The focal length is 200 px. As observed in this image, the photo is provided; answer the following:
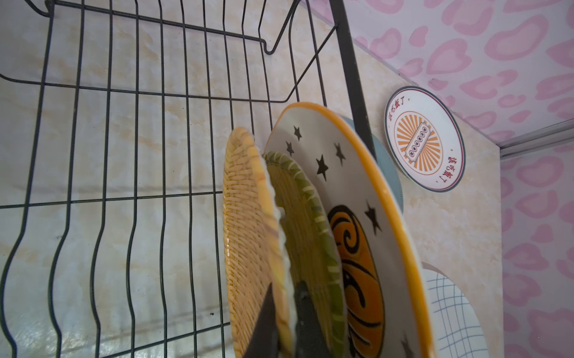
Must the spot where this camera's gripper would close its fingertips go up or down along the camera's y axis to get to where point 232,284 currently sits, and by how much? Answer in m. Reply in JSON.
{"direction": "down", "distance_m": 0.046}

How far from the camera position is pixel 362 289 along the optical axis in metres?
0.10

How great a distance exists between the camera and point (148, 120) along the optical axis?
0.24m

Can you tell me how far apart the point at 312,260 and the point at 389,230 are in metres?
0.06

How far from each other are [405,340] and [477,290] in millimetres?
450

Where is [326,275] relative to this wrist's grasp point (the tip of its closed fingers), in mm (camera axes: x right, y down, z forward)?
(22, -5, 8)

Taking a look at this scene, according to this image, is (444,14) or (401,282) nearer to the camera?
(401,282)

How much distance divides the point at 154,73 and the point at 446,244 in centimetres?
53.1

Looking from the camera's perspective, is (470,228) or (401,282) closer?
(401,282)

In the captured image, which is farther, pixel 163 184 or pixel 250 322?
pixel 163 184

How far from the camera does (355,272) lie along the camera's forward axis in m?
0.10

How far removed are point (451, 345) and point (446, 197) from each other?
0.23 metres

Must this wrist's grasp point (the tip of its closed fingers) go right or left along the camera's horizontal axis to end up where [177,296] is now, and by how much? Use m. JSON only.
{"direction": "left", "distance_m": 0.116}

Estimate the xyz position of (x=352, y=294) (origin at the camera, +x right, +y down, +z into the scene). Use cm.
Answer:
(3.5, 5.6, 10.5)

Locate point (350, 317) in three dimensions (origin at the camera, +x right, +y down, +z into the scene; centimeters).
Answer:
(3.4, 6.8, 10.7)

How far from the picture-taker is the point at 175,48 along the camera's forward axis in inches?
10.64

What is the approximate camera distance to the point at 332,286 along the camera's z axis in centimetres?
9.9

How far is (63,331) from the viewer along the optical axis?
0.608 ft

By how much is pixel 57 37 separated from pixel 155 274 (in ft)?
0.91

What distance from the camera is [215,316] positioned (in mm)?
226

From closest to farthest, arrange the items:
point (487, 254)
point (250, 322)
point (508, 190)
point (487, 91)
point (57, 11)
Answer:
point (250, 322), point (57, 11), point (487, 254), point (487, 91), point (508, 190)

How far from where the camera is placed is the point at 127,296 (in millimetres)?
204

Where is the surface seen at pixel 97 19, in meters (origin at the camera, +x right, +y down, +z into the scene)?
(-0.231, -0.186, 0.248)

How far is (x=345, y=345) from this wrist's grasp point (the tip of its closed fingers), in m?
0.04

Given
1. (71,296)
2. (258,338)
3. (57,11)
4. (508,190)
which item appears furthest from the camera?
(508,190)

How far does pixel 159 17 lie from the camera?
273mm

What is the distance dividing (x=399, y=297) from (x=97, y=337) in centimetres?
27.1
